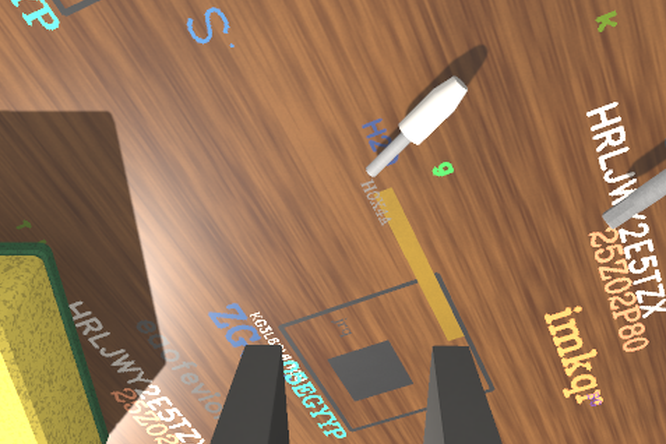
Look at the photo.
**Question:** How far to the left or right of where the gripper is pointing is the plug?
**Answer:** right by 1.8 cm

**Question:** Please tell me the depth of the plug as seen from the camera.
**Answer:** about 19.0 cm

